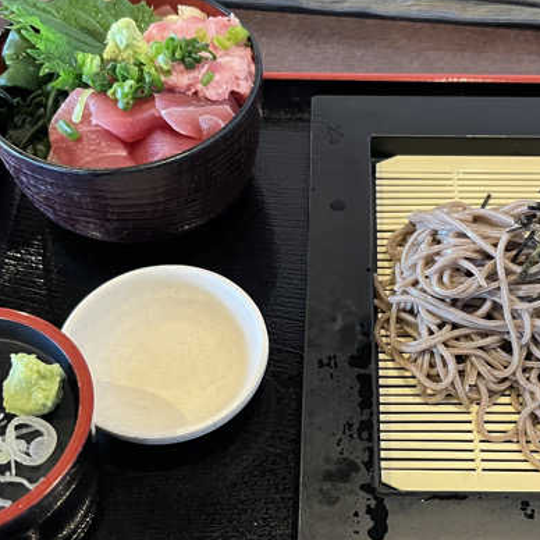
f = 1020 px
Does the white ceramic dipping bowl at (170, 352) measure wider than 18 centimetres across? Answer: No.
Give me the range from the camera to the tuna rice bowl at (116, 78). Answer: 42.5 centimetres.
